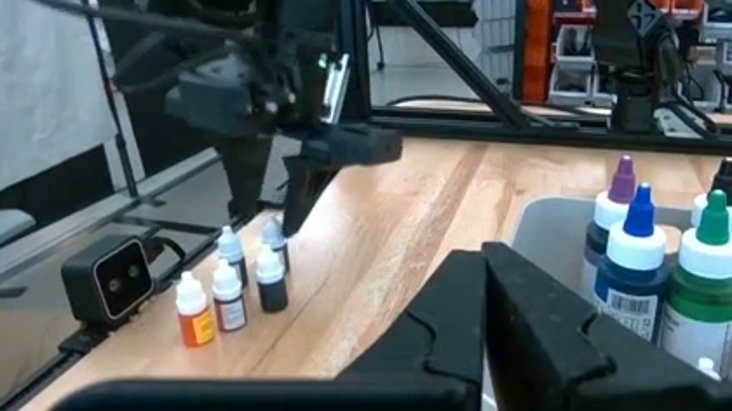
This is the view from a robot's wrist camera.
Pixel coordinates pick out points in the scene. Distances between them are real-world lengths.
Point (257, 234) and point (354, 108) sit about 11.4 in from each other.
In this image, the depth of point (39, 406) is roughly 13.6 in.
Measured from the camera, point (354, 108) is 29.6 in away.
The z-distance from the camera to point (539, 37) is 93.9 in.
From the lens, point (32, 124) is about 87.4 in away.
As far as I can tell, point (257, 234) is 20.5 in from the camera.
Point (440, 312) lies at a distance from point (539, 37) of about 100.2 in.
